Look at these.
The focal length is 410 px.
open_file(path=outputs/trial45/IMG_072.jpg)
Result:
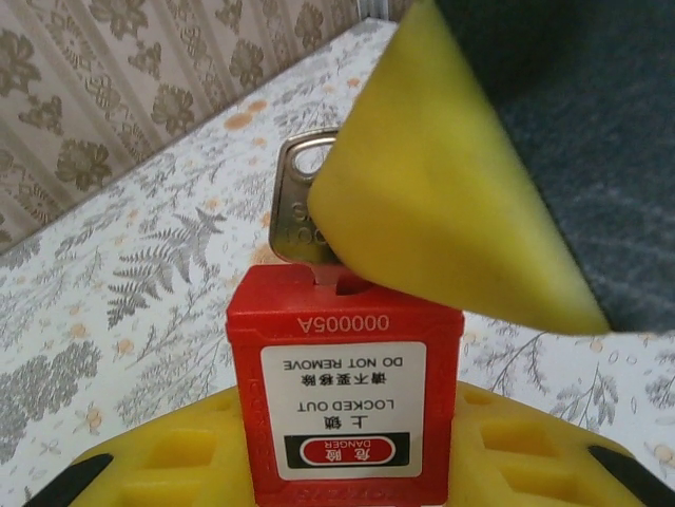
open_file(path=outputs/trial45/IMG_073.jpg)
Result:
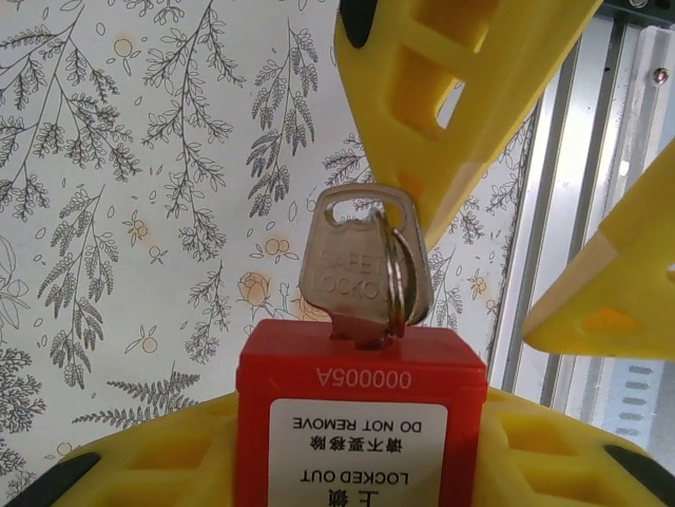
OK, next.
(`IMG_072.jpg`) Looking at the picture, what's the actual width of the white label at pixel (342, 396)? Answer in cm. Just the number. 2.6
